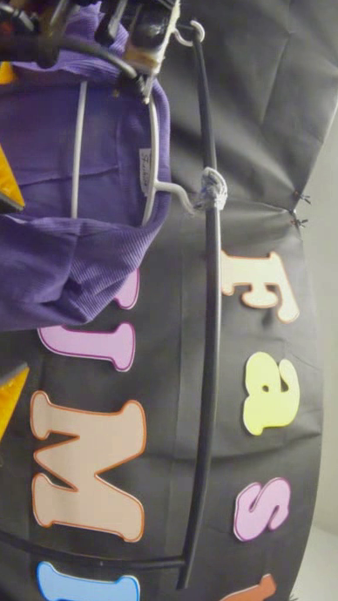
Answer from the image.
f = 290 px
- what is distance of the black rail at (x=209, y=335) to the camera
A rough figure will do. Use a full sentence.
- The black rail at (x=209, y=335) has a depth from the camera of 28 cm.
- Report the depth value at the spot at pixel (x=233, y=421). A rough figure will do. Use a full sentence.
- The distance from the camera to the spot at pixel (x=233, y=421) is 67 cm.
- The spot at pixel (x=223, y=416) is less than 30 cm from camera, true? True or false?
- False.
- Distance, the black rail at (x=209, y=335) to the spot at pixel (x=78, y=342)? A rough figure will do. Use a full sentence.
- The distance of the black rail at (x=209, y=335) from the spot at pixel (x=78, y=342) is about 45 cm.
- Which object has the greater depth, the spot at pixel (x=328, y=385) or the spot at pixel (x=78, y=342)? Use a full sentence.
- Comparing the spot at pixel (x=328, y=385) with the spot at pixel (x=78, y=342), the object at greater depth is the spot at pixel (x=328, y=385).
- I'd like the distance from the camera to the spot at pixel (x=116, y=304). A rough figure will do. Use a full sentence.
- Measured from the camera, the spot at pixel (x=116, y=304) is 69 cm away.
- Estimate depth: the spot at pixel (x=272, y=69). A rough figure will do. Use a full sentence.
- The spot at pixel (x=272, y=69) lies at roughly 61 cm from the camera.
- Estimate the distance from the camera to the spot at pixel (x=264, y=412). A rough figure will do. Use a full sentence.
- In this image, the depth of the spot at pixel (x=264, y=412) is roughly 71 cm.
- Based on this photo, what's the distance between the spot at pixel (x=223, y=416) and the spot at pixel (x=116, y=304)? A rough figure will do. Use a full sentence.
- The distance of the spot at pixel (x=223, y=416) from the spot at pixel (x=116, y=304) is about 42 cm.
